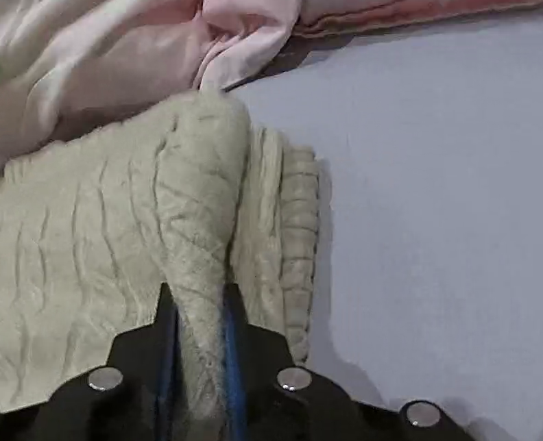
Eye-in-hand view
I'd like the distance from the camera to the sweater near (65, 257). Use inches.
5 in.
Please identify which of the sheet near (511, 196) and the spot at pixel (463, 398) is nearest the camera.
The spot at pixel (463, 398).
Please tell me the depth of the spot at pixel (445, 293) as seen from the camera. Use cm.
13 cm.
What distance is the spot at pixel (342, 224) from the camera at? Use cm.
15 cm.
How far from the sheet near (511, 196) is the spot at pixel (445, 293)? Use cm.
4 cm.
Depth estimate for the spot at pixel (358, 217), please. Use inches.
6 in.
